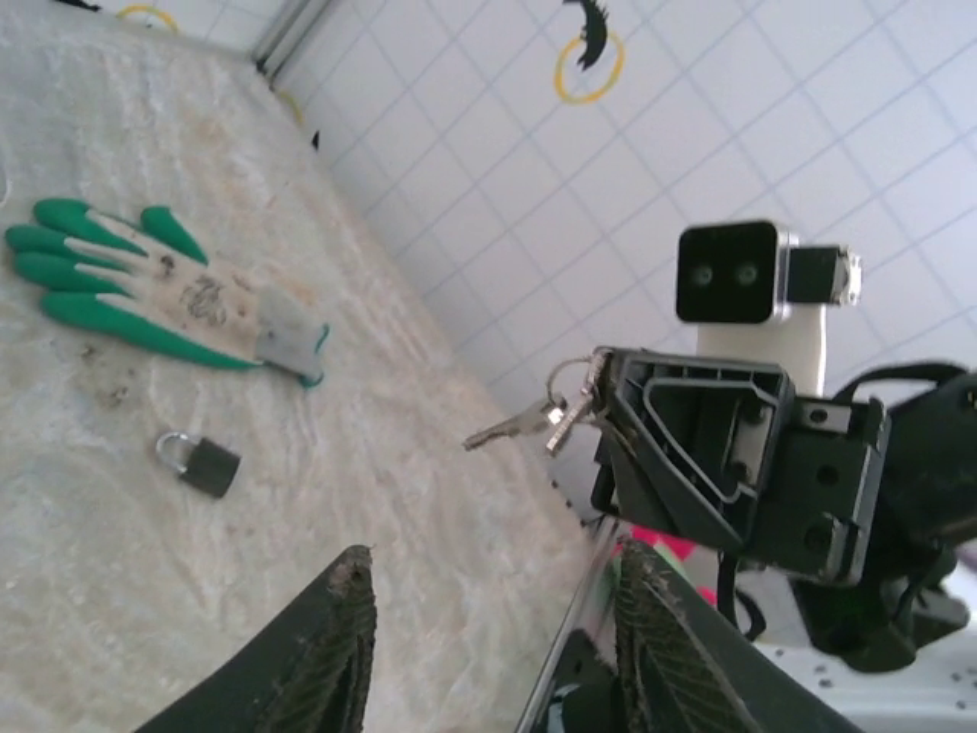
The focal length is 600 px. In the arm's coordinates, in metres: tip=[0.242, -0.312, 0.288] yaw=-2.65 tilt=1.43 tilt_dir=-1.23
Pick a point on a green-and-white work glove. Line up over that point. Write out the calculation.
Green-and-white work glove: at (170, 298)
Spot straight below the gripper: below the image
Error right in the image: about -0.055 m
Error up in the image: about 0.296 m
Image right, in the arm's axes = (cos(yaw), sin(yaw)) = (cos(-2.65), sin(-2.65)) = (-0.882, -0.472)
Image up, in the arm's axes = (-sin(yaw), cos(yaw)) = (0.472, -0.882)
Move = error right * image right + error up * image up = -0.055 * (-0.882, -0.472) + 0.296 * (0.472, -0.882) = (0.188, -0.235) m
New position = tip + move = (0.242, -0.312) + (0.188, -0.235) = (0.430, -0.547) m
Length of the move = sqrt(0.188^2 + (-0.235)^2) = 0.301 m
Already lined up (within 0.02 m)? 0.301 >= 0.02, so no
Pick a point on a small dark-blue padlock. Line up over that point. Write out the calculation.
Small dark-blue padlock: at (199, 463)
Spot straight below the gripper: below the image
Error right in the image: about 0.014 m
Error up in the image: about 0.196 m
Image right, in the arm's axes = (cos(yaw), sin(yaw)) = (cos(-2.65), sin(-2.65)) = (-0.882, -0.472)
Image up, in the arm's axes = (-sin(yaw), cos(yaw)) = (0.472, -0.882)
Move = error right * image right + error up * image up = 0.014 * (-0.882, -0.472) + 0.196 * (0.472, -0.882) = (0.080, -0.179) m
New position = tip + move = (0.242, -0.312) + (0.080, -0.179) = (0.322, -0.491) m
Length of the move = sqrt(0.080^2 + (-0.179)^2) = 0.196 m
Already lined up (within 0.02 m)? 0.196 >= 0.02, so no
